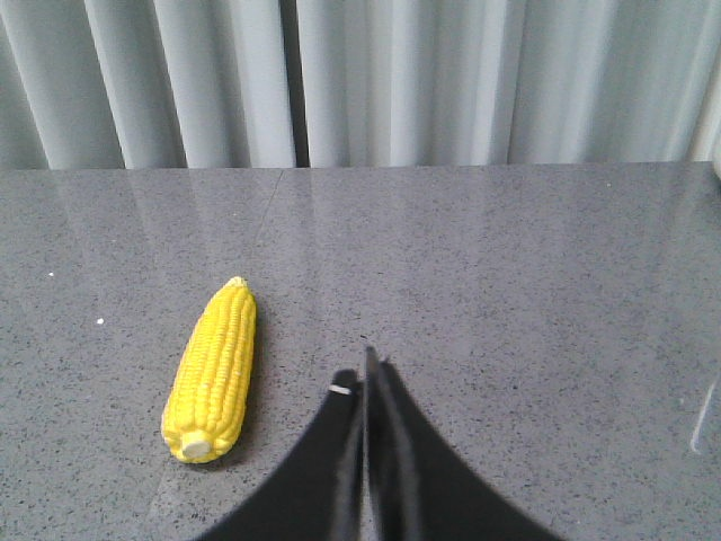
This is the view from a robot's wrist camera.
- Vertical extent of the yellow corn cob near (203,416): 4.6 cm
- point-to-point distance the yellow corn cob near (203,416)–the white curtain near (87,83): 57.9 cm
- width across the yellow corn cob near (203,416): 4.8 cm
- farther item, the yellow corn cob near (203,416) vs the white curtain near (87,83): The white curtain
